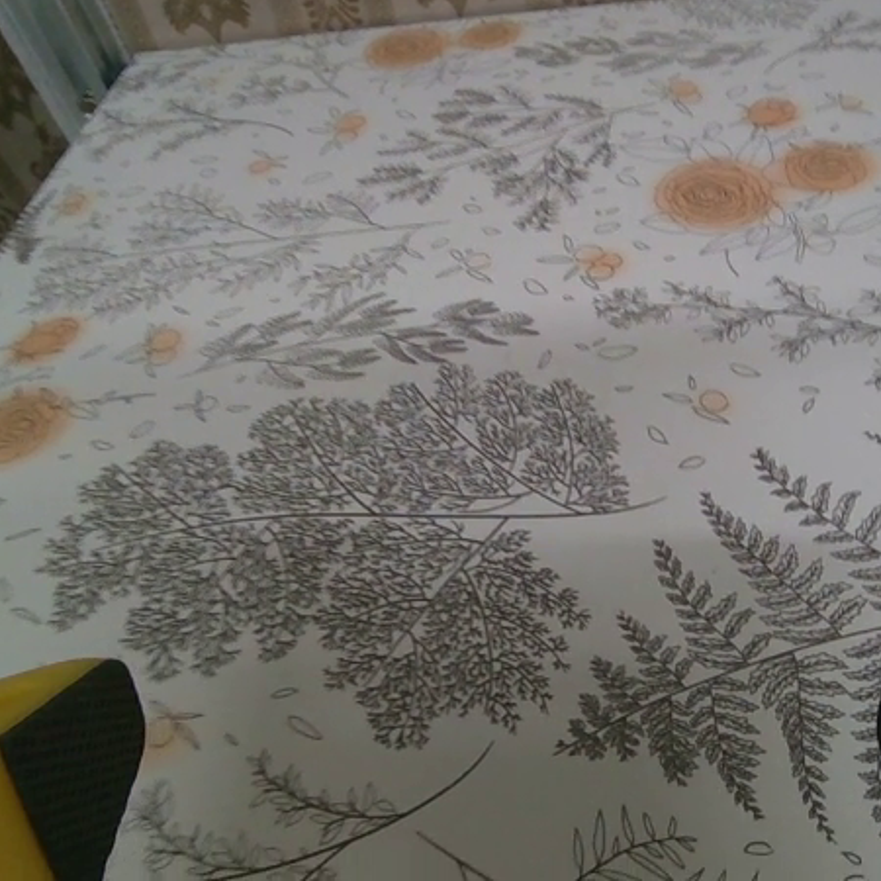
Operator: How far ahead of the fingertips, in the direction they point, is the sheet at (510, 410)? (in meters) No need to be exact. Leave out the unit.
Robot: 0.13
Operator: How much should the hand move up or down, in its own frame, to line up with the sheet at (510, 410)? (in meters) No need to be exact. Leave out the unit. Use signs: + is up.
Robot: -0.02
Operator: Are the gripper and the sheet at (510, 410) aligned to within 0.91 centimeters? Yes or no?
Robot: no
